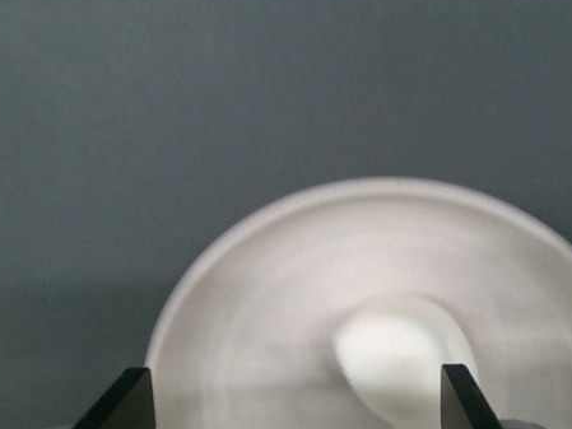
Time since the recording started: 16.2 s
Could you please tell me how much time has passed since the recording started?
16.2 s
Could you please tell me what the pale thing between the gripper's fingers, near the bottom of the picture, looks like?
A smooth, white, rounded object
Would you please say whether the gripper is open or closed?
It is open.
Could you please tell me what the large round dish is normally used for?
It is normally used for holding or serving food.
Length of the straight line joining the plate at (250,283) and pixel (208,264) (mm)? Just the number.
21
